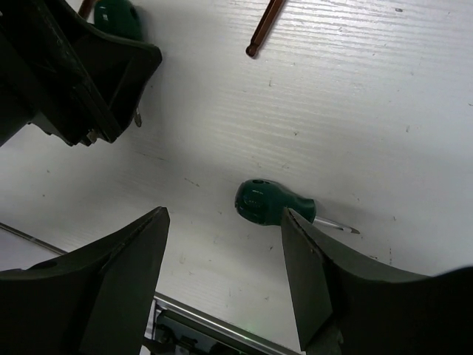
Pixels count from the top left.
Relative to the end effector, the stubby green-handled screwdriver seen at (x=261, y=200) falls on the right.
To line up with the brown hex key seen at (x=261, y=27), the gripper must shift right.
Projected onto the approach axis, the distance from the fingertips to the stubby green-handled screwdriver seen at (x=261, y=200) comes to 44 millimetres.
The gripper's remaining advance to be level with the brown hex key seen at (x=261, y=27) is 127 millimetres.
